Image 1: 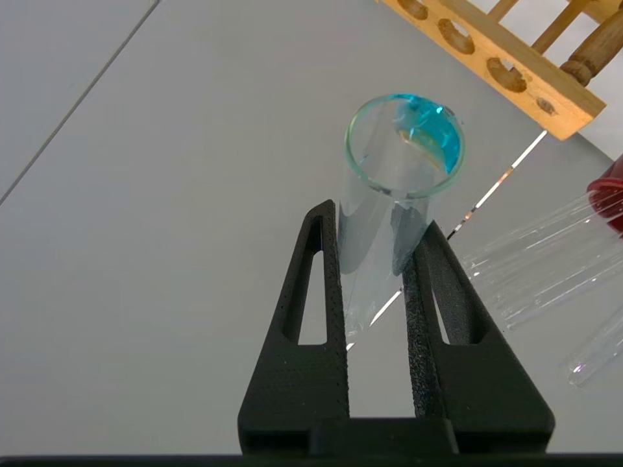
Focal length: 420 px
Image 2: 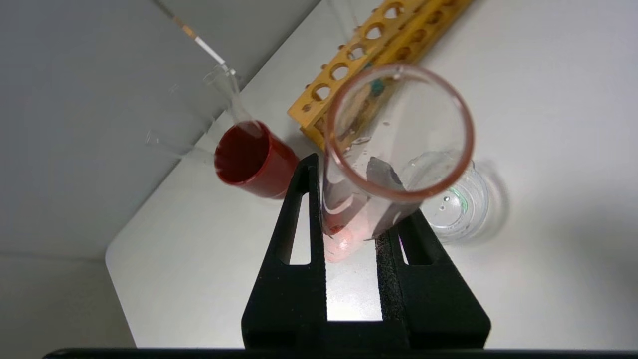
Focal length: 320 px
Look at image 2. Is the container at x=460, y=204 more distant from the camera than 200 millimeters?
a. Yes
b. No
a.
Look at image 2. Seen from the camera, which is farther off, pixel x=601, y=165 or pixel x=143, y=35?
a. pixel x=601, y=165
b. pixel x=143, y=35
b.
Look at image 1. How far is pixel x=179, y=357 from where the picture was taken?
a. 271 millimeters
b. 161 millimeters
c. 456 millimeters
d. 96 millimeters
c.
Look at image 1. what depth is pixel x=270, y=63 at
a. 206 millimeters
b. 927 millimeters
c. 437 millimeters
c.
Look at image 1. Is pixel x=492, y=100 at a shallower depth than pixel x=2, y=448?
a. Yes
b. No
a.
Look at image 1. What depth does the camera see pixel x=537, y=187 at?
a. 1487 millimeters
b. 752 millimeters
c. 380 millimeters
c.
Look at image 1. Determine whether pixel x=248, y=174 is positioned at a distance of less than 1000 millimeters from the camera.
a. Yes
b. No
a.
